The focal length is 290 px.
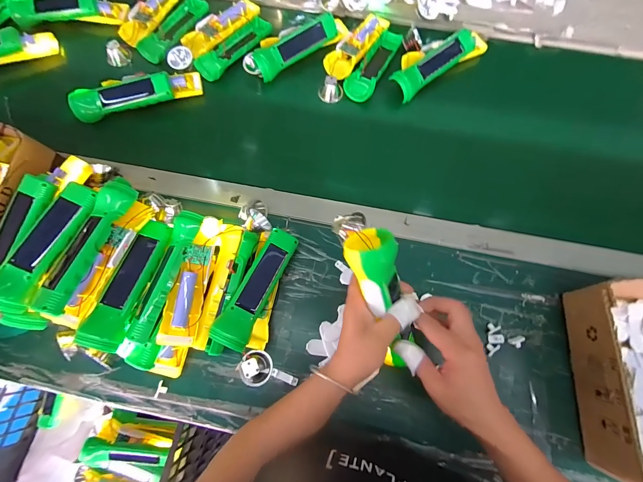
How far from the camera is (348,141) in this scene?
28.47 inches

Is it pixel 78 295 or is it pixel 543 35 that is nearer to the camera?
pixel 78 295

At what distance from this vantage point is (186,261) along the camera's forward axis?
0.37 meters

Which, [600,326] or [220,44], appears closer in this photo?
[600,326]

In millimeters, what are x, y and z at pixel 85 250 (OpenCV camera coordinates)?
(-268, 11, 333)

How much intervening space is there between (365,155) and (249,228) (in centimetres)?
45.0

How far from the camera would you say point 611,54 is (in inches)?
21.54

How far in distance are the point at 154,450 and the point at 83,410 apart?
8.69 inches

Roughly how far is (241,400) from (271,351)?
7.1 centimetres

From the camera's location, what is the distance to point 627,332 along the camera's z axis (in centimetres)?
38.5

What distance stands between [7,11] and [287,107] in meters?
0.56

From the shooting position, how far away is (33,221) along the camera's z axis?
1.199 ft

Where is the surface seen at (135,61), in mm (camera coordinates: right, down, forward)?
(-360, -349, 568)

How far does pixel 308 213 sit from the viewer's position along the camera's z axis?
0.46 m

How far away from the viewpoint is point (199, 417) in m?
0.38

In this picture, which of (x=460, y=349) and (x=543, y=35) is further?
(x=543, y=35)

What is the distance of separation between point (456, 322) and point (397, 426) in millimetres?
179

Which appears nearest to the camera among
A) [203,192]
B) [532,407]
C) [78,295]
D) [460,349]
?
[460,349]

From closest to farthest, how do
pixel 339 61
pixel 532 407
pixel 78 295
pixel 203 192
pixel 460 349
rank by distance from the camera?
pixel 460 349 < pixel 78 295 < pixel 532 407 < pixel 203 192 < pixel 339 61

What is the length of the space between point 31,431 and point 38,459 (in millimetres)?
62

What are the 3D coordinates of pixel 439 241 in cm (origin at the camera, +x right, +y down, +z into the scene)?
(18.1, 0.1, 44.8)

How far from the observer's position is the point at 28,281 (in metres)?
0.34

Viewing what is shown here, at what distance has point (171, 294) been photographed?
1.180 feet
